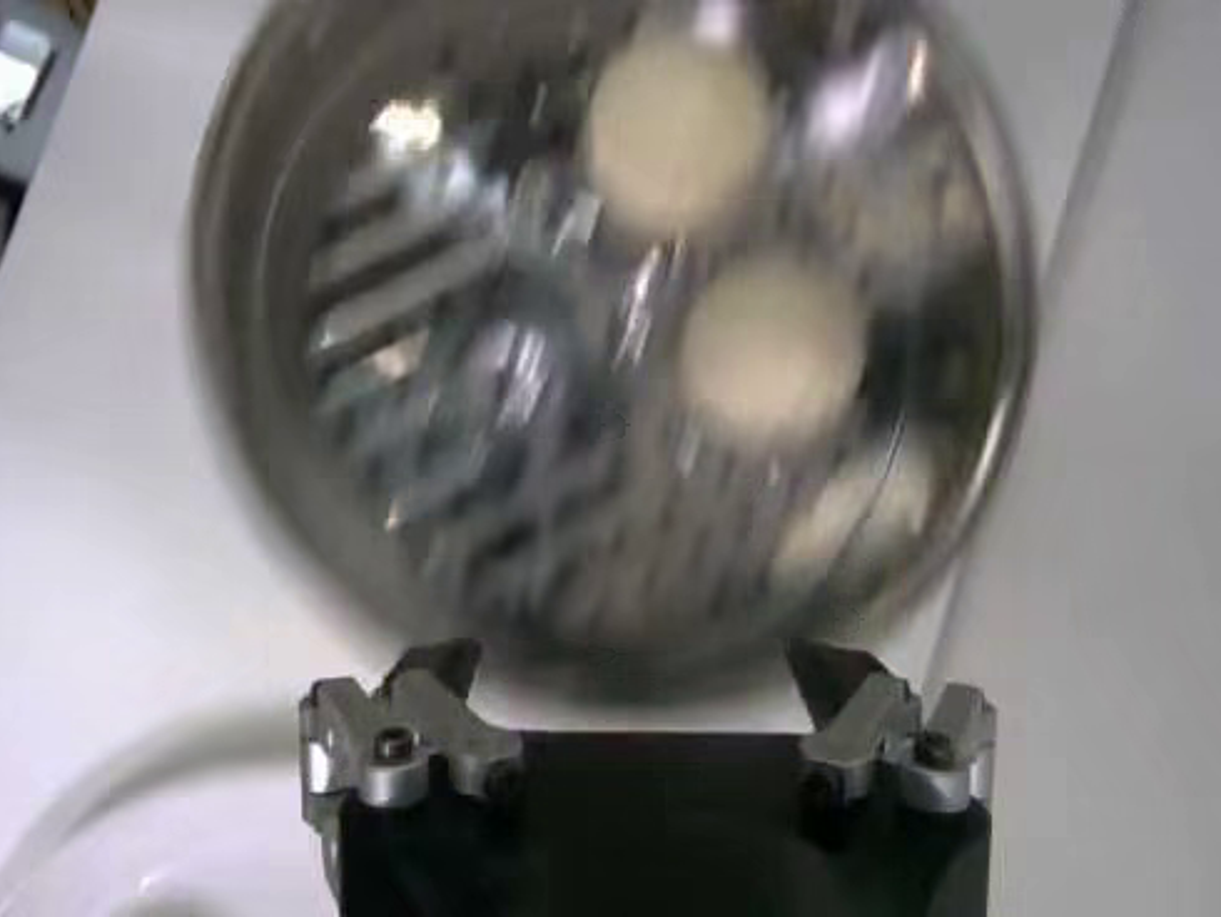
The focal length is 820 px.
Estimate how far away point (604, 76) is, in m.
0.317
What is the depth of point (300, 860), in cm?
45.6
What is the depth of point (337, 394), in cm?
32.5
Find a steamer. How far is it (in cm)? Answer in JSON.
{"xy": [414, 375], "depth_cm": 33.2}
